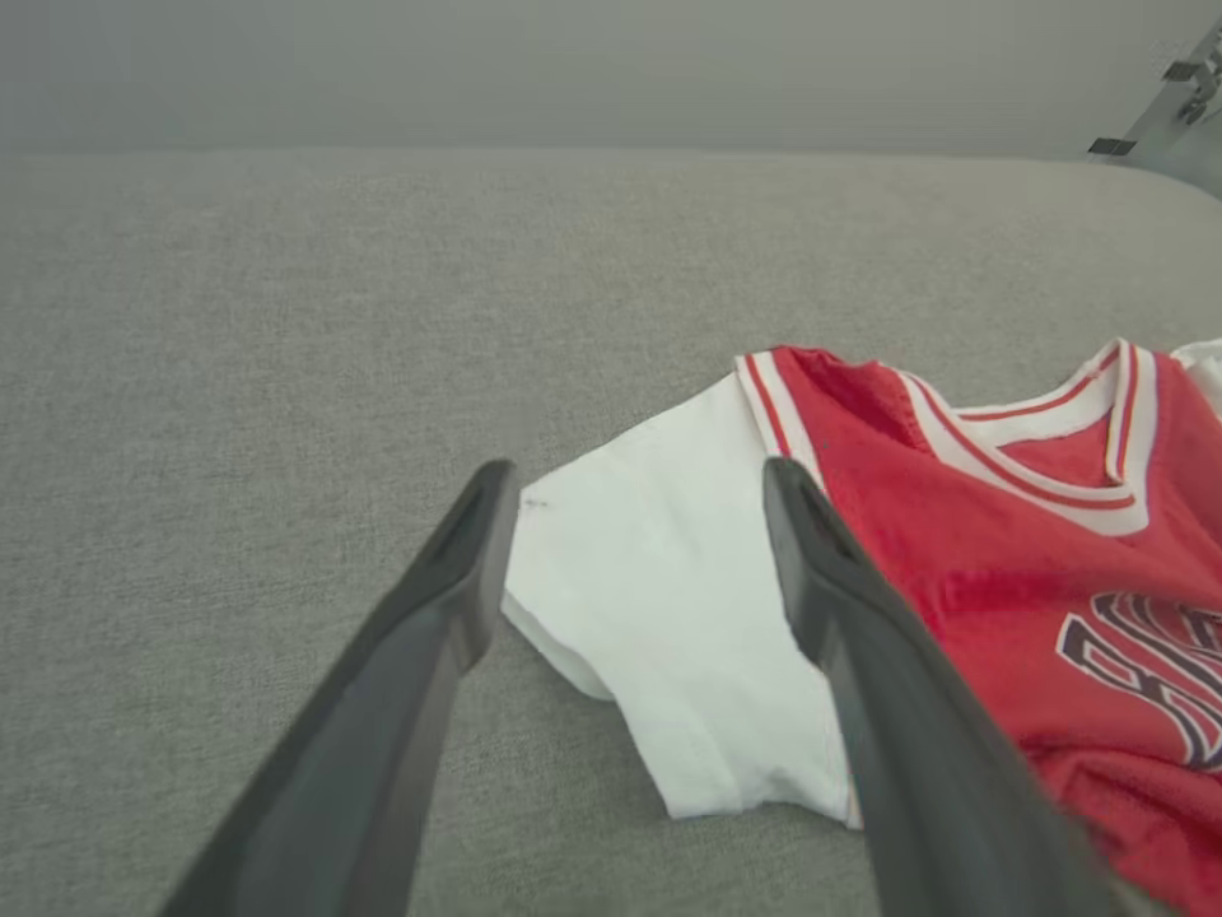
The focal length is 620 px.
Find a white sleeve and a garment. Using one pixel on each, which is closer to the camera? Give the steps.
White sleeve: at (646, 606), depth ≈ 18.6 cm
Garment: at (1143, 564), depth ≈ 20.6 cm
Compare the depths: 18.6 < 20.6
Closer: white sleeve
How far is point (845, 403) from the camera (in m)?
0.231
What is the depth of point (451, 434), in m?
0.218
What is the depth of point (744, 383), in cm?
23.7
